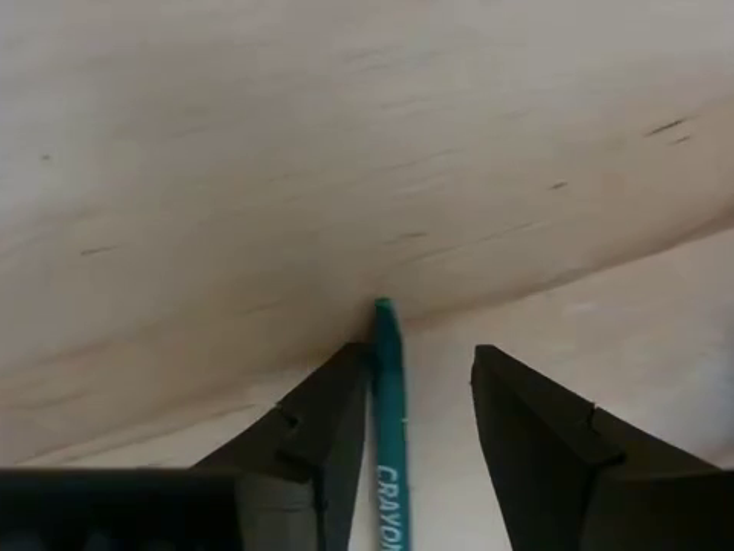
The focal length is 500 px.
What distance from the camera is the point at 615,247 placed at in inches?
4.29

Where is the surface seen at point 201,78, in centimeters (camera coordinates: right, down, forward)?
(-2.5, -3.0, 7.7)

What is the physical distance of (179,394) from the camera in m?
0.091

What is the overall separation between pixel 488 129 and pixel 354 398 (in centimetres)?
5.5

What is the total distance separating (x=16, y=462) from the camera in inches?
3.40

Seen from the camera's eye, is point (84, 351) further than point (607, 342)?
No

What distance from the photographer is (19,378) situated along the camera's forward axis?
0.270 ft

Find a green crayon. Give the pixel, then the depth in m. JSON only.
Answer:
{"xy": [389, 414], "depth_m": 0.102}

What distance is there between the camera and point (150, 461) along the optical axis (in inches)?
3.67

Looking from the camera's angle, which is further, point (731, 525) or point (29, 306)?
point (29, 306)

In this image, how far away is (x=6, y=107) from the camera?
2.79 inches

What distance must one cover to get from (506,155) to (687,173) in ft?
0.152

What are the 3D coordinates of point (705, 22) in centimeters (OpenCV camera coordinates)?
(6.8, -5.1, 9.8)

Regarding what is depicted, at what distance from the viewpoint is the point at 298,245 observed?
8.9 cm

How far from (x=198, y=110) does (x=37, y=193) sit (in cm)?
2.7

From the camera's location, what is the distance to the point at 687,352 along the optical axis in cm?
12.6

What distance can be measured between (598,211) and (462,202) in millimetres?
32

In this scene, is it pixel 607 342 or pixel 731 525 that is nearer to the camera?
pixel 731 525
